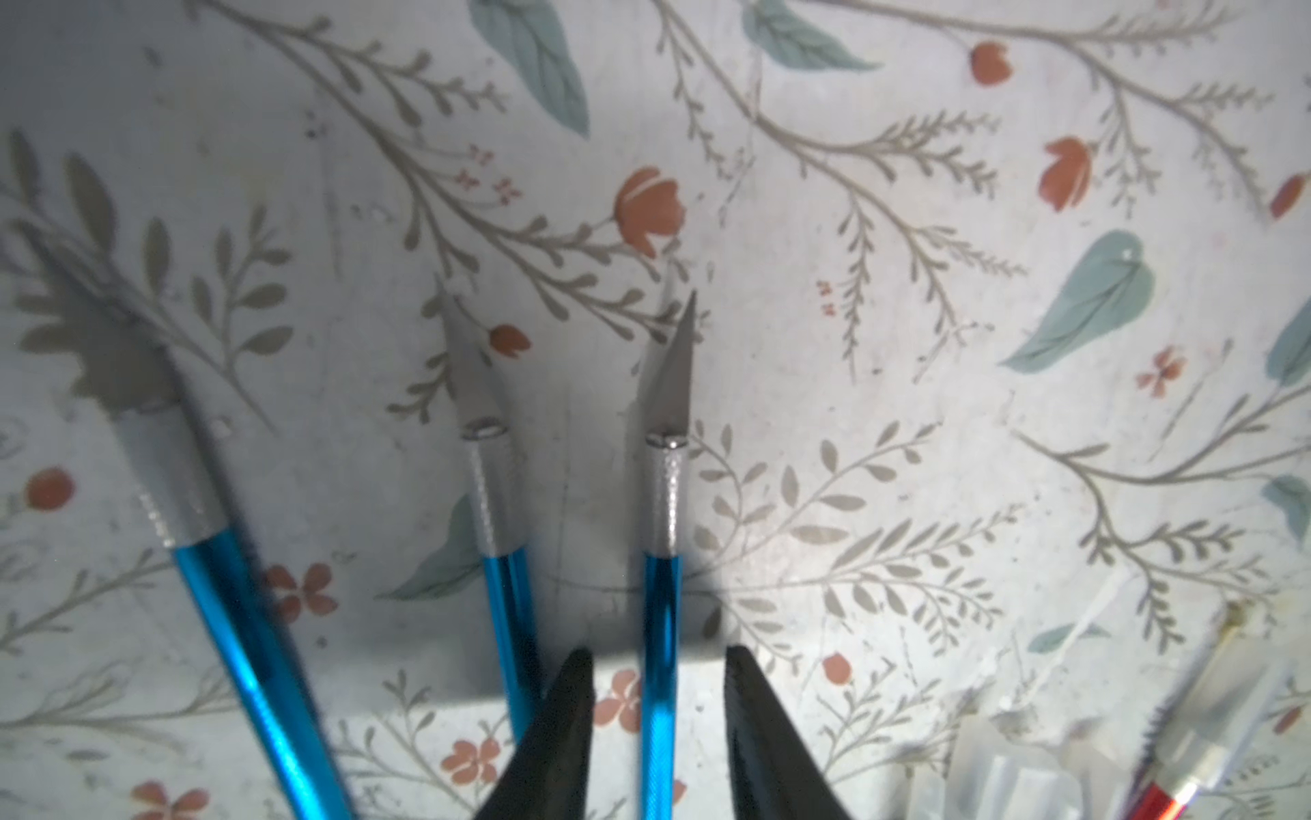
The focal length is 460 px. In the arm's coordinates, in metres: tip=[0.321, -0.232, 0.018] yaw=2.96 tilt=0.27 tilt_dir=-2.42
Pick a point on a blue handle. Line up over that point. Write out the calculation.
Blue handle: at (216, 570)
Spot straight below the gripper: (654, 669)
Offset right in the picture ≈ -0.072 m
Offset up in the picture ≈ 0.032 m
Picture right, in the arm's axes = (cos(yaw), sin(yaw)) = (cos(2.96), sin(2.96)) = (-0.984, 0.181)
Picture up, in the arm's axes = (-sin(yaw), cos(yaw)) = (-0.181, -0.984)
Move = offset right × picture right + offset up × picture up = -0.072 × (-0.984, 0.181) + 0.032 × (-0.181, -0.984) = (0.065, -0.045) m
Target = tip + move = (0.321, -0.232) + (0.065, -0.045) = (0.386, -0.277) m
Length of the move = √(0.065² + (-0.045)²) = 0.079 m
Already lined up (within 0.02 m)? 0.079 ≥ 0.02, so no
